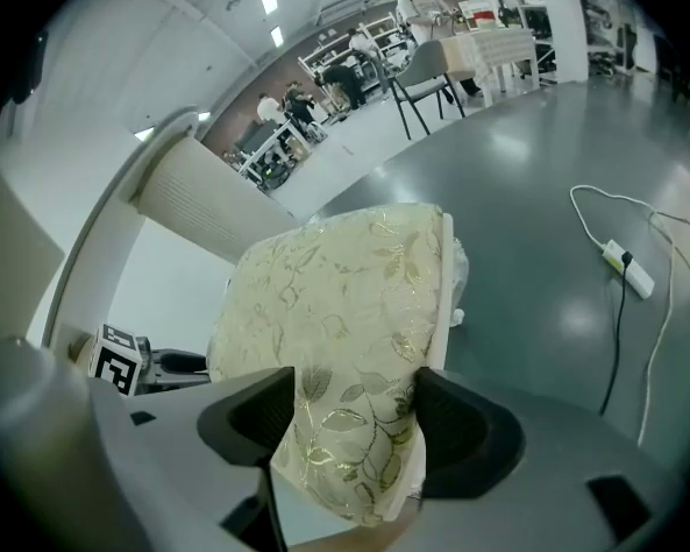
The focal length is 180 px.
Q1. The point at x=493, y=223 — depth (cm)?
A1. 44cm.

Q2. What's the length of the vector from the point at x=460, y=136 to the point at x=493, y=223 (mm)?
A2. 596mm.

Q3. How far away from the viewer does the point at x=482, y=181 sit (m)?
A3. 0.51m.

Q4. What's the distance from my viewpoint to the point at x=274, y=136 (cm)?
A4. 267cm.

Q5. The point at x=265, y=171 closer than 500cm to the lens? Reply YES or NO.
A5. YES.

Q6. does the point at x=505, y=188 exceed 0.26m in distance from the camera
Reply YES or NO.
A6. YES.

